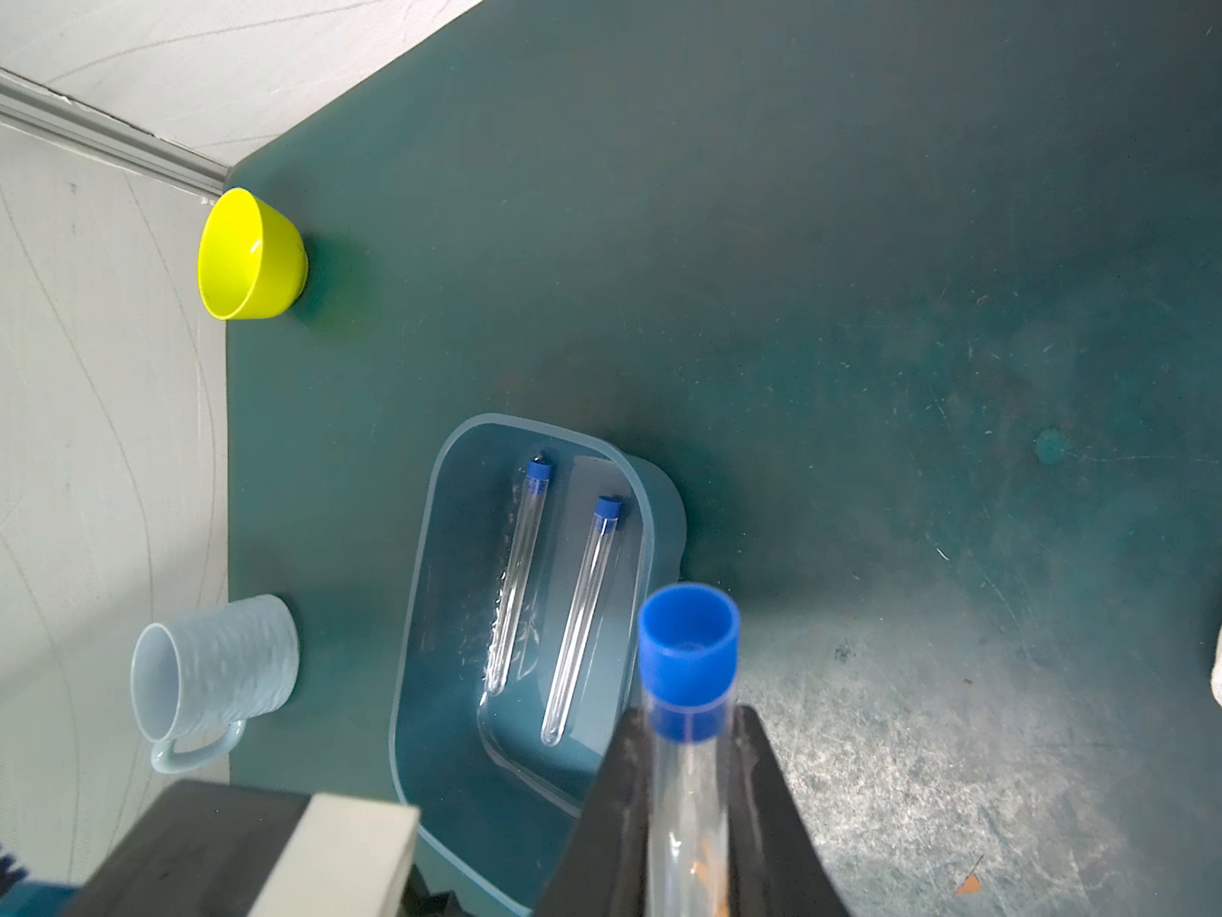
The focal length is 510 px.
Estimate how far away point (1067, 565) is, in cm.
23.3
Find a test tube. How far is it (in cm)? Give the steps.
Pixel: (605, 517)
Opposite edges: (548, 745), (610, 498)
Size in pixels = √((610 − 548)² + (745 − 498)²) = 255 px
Actual size ≈ 16.6 cm
Depth = focal length × actual size ÷ size in pixels = 510 × 16.6 ÷ 255 = 33.2 cm
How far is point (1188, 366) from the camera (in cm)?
21.8
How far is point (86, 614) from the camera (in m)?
0.481
